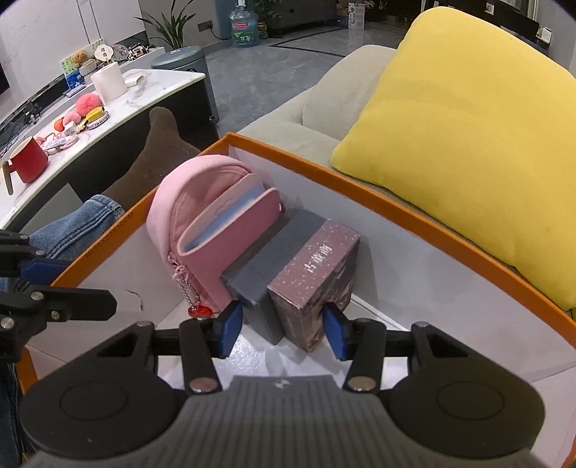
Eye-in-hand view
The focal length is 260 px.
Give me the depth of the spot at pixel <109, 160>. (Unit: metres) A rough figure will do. 0.56m
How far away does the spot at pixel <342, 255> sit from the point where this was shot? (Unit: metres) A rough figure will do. 0.14m
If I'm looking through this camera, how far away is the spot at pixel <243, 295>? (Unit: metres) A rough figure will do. 0.14m
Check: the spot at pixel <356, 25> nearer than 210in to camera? yes
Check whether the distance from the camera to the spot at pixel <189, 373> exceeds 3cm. yes
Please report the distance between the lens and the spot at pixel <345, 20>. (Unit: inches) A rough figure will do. 94in
